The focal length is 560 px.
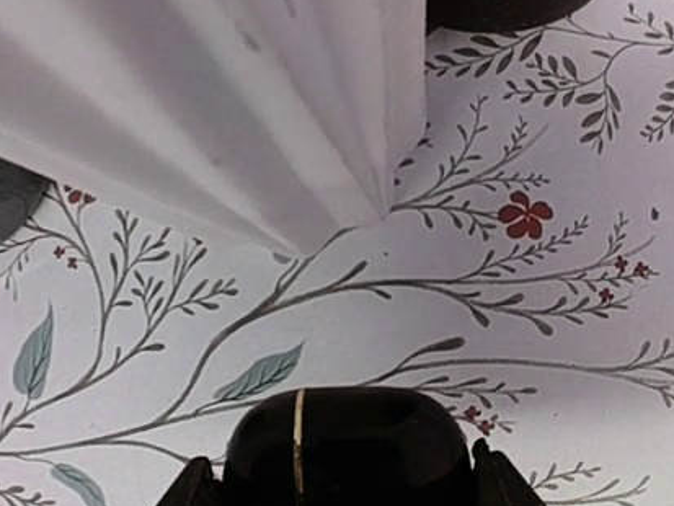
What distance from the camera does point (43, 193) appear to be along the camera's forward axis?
0.167m

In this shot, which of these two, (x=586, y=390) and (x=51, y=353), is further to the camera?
(x=51, y=353)

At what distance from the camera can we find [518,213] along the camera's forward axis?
0.494 ft

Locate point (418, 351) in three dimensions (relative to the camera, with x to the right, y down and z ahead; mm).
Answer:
(22, 27, 149)

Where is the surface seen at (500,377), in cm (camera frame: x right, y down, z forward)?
(4.4, 3.5, 14.6)

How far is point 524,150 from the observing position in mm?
152

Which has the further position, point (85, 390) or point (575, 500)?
point (85, 390)

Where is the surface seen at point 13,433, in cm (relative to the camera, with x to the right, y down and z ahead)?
(-10.8, 6.3, 16.1)

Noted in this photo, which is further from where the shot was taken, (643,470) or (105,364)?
(105,364)

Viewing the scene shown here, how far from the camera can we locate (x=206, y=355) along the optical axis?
0.513 feet

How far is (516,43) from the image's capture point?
15.6cm

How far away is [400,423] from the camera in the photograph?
0.291ft

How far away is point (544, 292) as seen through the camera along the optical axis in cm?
14.7

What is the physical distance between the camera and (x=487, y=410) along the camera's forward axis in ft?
0.476

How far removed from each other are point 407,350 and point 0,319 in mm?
135

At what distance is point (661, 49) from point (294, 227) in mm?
130

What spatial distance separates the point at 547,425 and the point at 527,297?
0.036 metres

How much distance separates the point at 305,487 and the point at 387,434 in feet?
0.051

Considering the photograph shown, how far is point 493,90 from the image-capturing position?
0.155 m

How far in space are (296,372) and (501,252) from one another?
6.6 centimetres

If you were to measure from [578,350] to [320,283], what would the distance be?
7.5 cm
